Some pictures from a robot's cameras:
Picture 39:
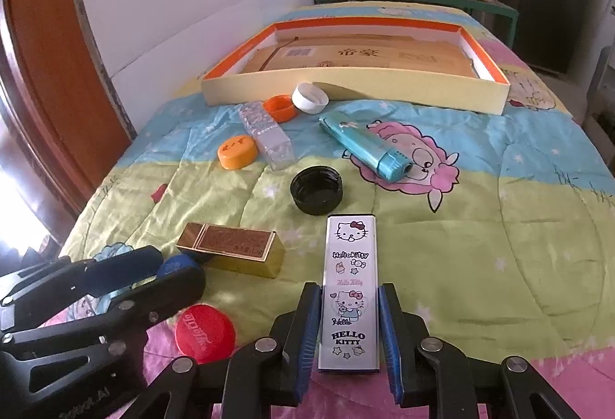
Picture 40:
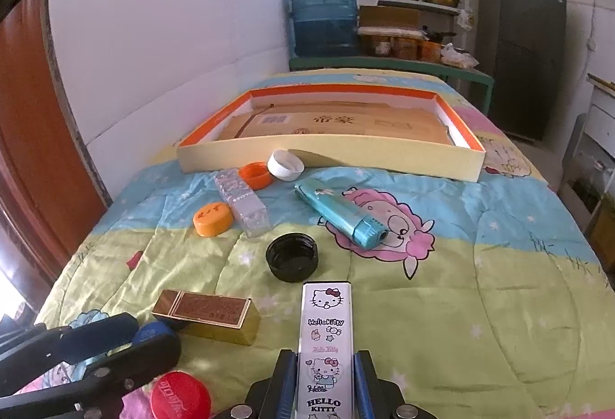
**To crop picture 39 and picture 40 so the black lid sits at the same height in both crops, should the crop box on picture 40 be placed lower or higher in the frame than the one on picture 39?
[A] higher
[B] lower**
B

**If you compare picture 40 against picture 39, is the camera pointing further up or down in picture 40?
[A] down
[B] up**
B

